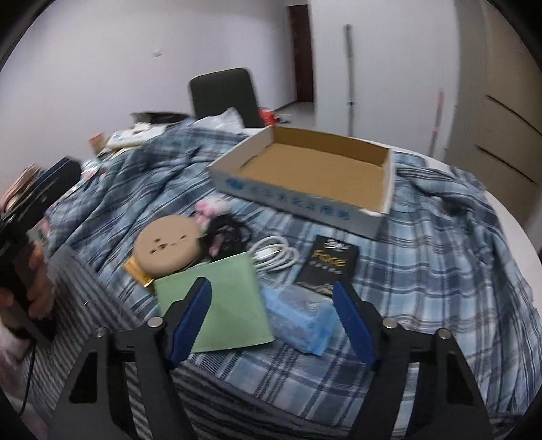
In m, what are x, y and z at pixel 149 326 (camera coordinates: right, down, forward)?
(-0.048, 0.040, 0.066)

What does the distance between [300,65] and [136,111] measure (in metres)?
3.26

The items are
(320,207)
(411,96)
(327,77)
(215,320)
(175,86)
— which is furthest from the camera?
(175,86)

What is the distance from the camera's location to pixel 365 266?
196mm

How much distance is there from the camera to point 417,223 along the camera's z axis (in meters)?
0.22

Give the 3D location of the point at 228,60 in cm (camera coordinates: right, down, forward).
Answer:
(-50.0, -197.8, 187.4)

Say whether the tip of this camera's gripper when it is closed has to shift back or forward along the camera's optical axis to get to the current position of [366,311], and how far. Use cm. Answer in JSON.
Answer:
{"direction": "back", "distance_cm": 5.1}

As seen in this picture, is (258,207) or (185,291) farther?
(258,207)

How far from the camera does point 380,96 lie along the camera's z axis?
98.1 centimetres

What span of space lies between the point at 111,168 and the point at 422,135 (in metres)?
1.54

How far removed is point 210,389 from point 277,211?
0.700 ft

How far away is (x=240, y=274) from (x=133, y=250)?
0.13 meters

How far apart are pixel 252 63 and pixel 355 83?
2.00m

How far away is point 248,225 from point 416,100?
1.35 meters

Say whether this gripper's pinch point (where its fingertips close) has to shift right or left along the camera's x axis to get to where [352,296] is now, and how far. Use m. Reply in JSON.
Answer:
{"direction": "right", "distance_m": 0.038}

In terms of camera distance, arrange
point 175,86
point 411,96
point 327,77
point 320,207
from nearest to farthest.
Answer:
point 320,207 → point 411,96 → point 327,77 → point 175,86

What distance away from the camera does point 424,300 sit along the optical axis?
0.496ft

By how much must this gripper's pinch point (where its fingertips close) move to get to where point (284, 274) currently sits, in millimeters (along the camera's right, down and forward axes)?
(13, 11, 72)

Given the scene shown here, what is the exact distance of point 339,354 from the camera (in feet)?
0.45

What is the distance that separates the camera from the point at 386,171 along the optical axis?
29.3cm

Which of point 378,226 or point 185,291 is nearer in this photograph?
point 185,291

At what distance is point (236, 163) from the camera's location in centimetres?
33.5

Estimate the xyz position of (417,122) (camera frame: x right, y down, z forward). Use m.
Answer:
(0.932, -0.659, 0.950)

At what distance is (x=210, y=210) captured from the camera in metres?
0.25

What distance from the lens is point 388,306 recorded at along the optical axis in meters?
0.16

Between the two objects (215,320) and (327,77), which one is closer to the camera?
(215,320)

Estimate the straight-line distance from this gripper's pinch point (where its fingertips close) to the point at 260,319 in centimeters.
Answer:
3.3
